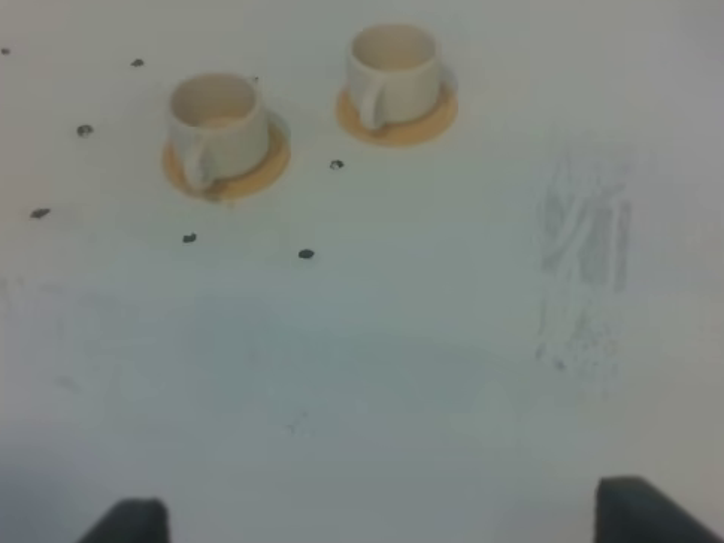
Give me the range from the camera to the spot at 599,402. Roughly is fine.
That's 41 centimetres.

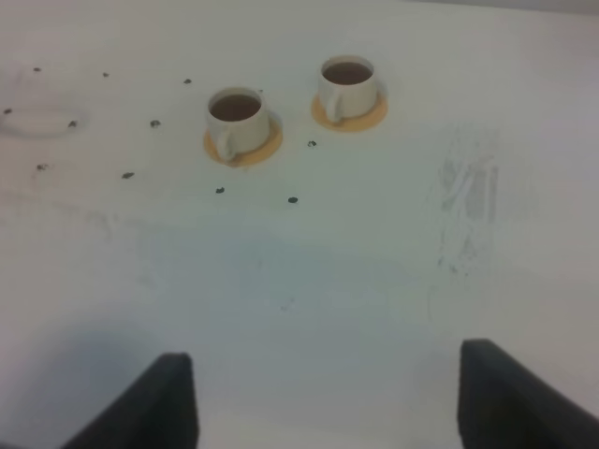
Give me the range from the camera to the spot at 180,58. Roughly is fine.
That's 64 centimetres.

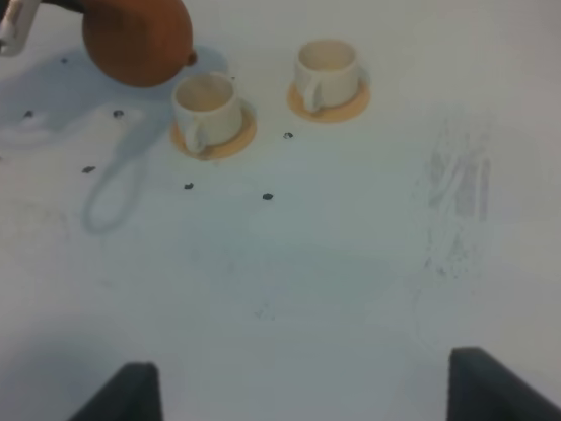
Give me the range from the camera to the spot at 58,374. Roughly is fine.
That's 39 centimetres.

